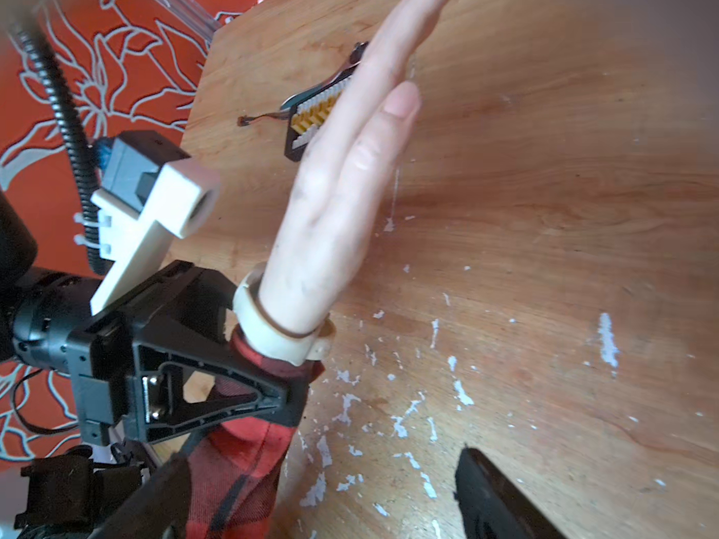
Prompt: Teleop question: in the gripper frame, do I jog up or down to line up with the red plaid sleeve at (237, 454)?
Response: down

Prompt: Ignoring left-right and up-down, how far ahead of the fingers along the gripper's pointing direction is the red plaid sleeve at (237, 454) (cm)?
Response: about 7.1 cm

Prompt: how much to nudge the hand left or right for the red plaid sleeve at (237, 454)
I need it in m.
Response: left by 0.051 m

